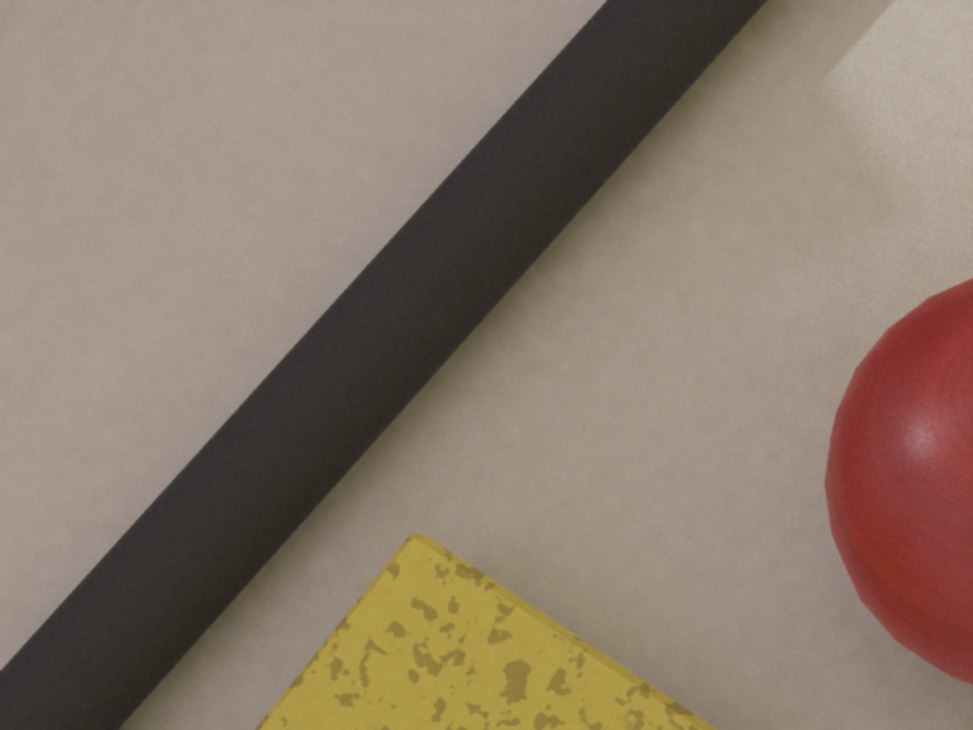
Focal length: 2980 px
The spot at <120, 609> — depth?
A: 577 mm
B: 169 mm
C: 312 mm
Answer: A
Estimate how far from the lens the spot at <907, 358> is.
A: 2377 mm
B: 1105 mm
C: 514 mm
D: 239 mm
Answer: C
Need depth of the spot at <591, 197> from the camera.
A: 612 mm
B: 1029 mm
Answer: A
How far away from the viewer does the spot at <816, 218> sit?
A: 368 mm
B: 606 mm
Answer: B
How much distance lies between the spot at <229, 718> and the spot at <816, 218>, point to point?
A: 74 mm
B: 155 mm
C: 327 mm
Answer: B
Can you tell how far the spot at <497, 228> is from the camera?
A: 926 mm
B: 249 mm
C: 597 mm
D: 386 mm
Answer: C
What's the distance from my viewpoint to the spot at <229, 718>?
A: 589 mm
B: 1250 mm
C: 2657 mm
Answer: A
